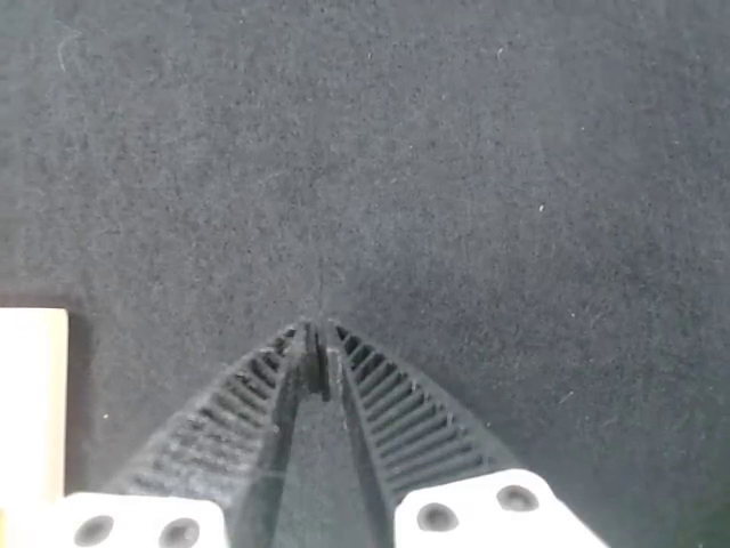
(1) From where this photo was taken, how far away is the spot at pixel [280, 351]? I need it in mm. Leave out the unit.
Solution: 114
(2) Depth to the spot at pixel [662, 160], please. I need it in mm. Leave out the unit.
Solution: 148
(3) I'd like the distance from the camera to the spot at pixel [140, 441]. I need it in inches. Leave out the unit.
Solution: 5.5
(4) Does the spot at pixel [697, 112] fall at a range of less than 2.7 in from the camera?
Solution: no
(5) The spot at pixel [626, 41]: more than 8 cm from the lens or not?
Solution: yes
